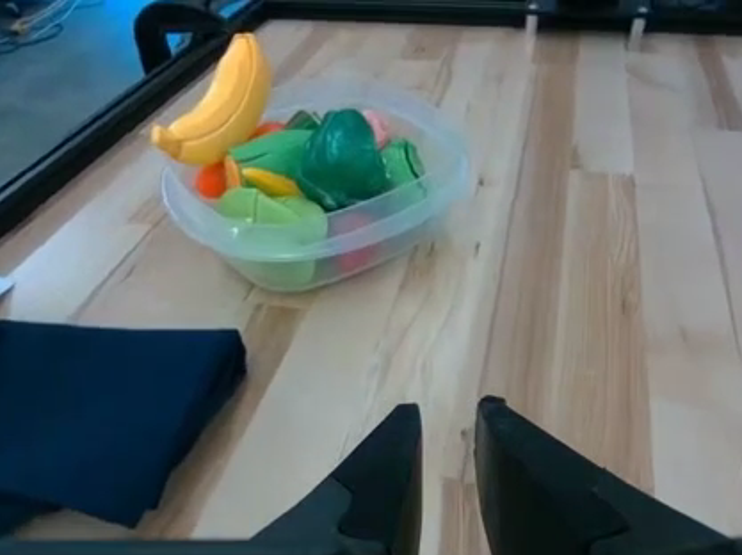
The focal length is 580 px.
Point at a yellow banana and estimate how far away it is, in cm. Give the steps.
Location: (223, 104)
Opposite edges: (176, 159), (266, 60)
Apparent span = √((266 - 176)² + (159 - 60)²) = 134 px
Real span ≈ 8.4 cm
Depth = focal length × real span / apparent span = 580 × 8.4 / 134 = 36.4 cm
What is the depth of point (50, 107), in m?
2.550
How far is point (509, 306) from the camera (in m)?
0.311
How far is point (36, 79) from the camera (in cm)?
279.8
